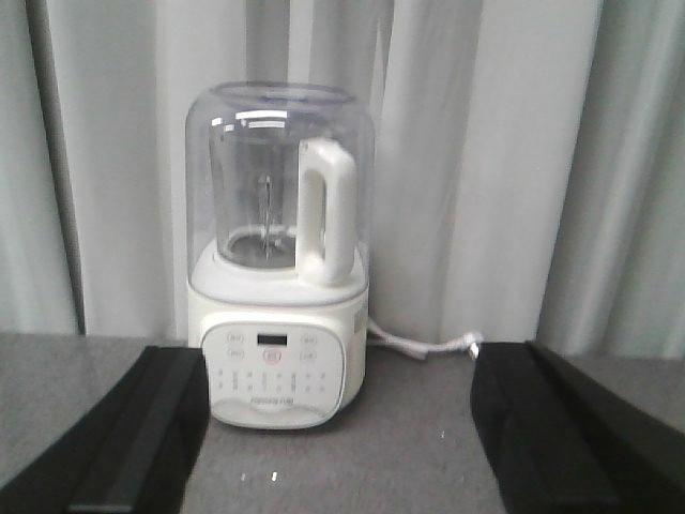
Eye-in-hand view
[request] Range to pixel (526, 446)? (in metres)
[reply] 0.079 metres
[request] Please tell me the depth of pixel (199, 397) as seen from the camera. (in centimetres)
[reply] 10.1 centimetres
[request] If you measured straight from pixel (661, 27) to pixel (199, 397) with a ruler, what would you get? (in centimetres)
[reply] 70.7 centimetres
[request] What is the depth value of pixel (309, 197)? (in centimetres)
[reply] 53.8 centimetres
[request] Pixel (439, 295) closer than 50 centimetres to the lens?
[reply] no
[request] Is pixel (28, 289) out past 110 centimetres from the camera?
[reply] no
